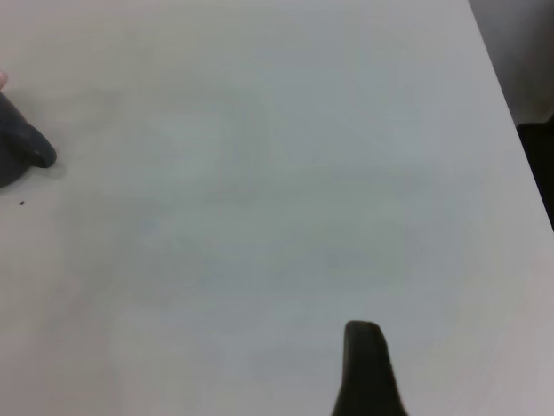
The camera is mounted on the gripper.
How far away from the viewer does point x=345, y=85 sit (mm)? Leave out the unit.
643
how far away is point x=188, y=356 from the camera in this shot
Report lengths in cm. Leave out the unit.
47.6
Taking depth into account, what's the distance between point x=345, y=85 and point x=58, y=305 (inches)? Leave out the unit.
15.5
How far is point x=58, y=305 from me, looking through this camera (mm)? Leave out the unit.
498
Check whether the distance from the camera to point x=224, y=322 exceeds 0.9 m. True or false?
false
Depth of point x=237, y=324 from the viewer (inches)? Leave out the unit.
19.3
